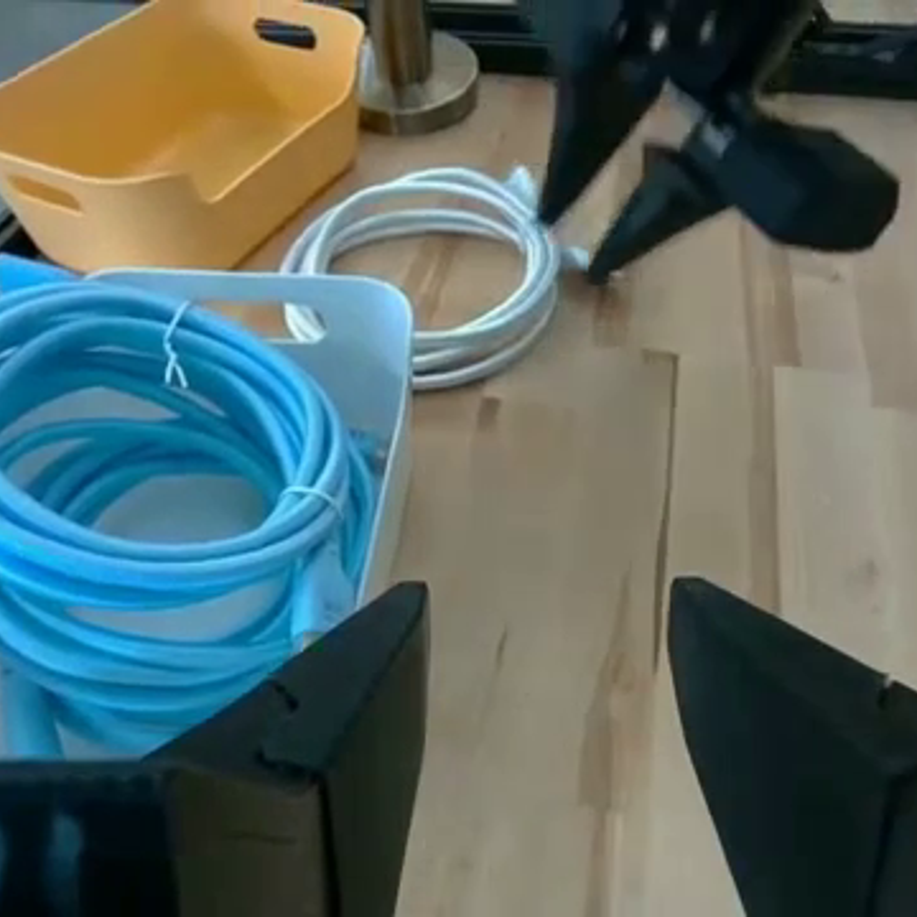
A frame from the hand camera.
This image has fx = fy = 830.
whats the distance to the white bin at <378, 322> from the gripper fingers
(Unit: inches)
8.9
